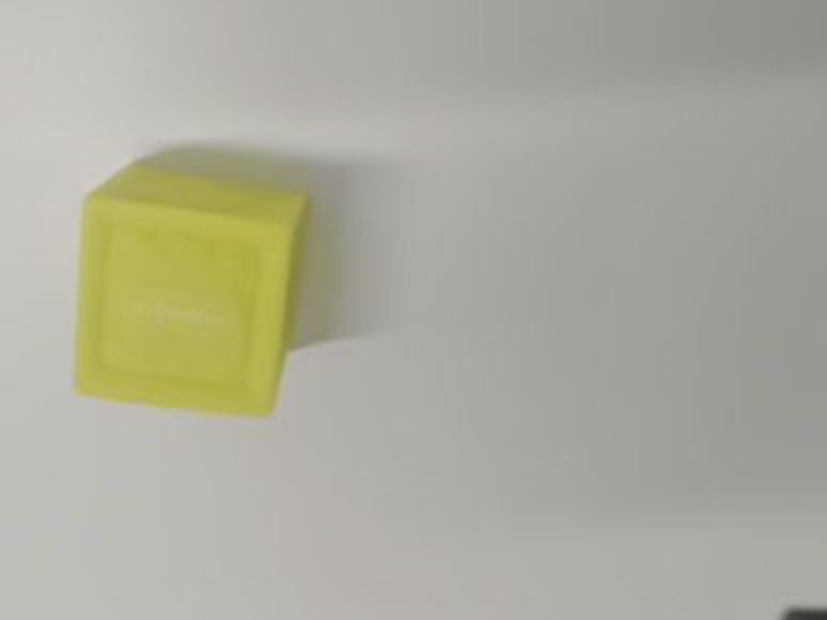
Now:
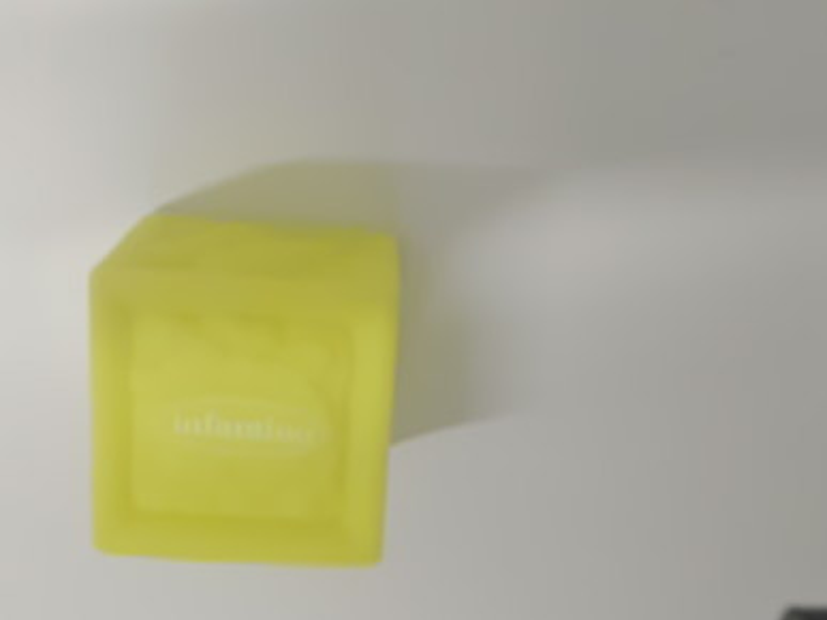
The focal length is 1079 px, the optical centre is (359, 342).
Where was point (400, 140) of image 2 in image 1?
[314, 123]
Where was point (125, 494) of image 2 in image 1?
[97, 354]
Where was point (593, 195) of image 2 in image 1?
[450, 173]
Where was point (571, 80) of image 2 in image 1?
[438, 89]
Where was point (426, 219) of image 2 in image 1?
[330, 182]
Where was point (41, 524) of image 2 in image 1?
[35, 390]
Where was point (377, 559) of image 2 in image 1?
[269, 412]
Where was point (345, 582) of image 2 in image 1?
[258, 449]
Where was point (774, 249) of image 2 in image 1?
[579, 221]
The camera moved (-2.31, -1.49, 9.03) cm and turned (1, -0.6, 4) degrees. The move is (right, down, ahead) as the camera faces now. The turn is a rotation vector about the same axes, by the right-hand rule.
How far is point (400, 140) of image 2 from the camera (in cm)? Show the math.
Same point in image 1: (314, 123)
Lens distortion: small
Without the rotation = (314, 123) rotated by (-1, 0.6, -4) degrees = (311, 146)
Shift in x = 311 − 400 = -89 px
Pixels from centre = 311 − 359 = -48 px
Depth = (focal length × move right − pixels from centre × move ahead) ÷ shift = (1079 × (-2.31) − (-48) × 9.03) ÷ (-89) = (-2492.49 − (-433.44)) ÷ (-89) = -2059.05 ÷ (-89) = 23.1 cm
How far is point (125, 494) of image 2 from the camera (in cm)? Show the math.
Same point in image 1: (97, 354)
Lens distortion: small
Without the rotation = (97, 354) rotated by (-1, 0.6, -4) degrees = (111, 391)
Shift in y = 391 − 494 = -103 px
Pixels from centre = 391 − 342 = 49 px
Depth = (focal length × move down − pixels from centre × move ahead) ÷ shift = (1079 × (-1.49) − 49 × 9.03) ÷ (-103) = (-1607.71 − 442.47) ÷ (-103) = -2050.18 ÷ (-103) = 19.9 cm
